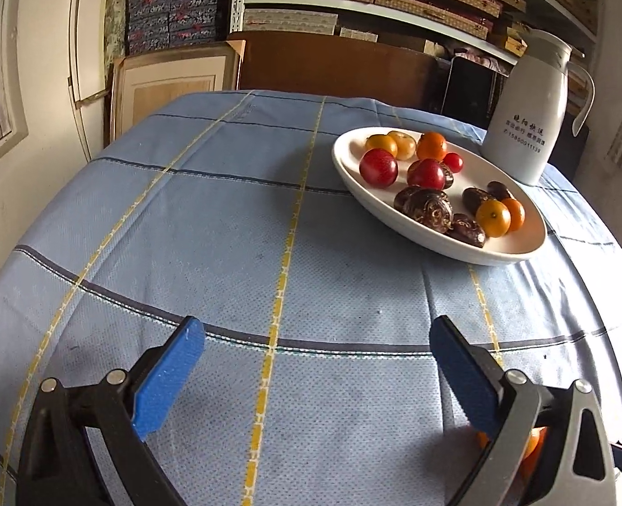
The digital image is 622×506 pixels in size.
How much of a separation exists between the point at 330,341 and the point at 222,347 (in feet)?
0.209

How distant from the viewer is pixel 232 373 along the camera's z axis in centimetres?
13.8

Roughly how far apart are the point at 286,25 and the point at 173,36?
1.782 ft

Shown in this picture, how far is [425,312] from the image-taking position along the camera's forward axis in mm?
180

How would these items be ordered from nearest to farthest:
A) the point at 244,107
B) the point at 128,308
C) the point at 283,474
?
the point at 283,474, the point at 128,308, the point at 244,107

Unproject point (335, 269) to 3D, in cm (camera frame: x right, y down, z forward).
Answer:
(1.7, 1.2, 20.1)

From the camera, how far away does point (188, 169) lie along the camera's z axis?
0.905 ft

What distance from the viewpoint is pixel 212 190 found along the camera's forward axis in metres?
0.251

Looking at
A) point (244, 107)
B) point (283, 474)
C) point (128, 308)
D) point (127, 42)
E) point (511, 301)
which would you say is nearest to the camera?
point (283, 474)

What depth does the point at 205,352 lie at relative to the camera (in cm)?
14.4

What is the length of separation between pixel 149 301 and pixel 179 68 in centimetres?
116.3

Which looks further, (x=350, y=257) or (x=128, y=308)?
(x=350, y=257)

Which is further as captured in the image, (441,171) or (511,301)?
(441,171)

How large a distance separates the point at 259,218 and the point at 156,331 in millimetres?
126

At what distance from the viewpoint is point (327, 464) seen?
0.353 feet

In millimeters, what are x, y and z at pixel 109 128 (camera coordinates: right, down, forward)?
(-1001, -598, 995)

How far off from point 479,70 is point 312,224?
116.8 cm

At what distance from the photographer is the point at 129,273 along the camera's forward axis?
17.2cm

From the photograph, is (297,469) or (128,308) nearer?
(297,469)

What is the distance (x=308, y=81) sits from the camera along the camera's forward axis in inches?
38.86

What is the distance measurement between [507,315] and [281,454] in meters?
0.193

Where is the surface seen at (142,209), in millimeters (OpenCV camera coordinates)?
(-157, -39, 221)

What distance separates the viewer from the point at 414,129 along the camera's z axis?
18.44 inches
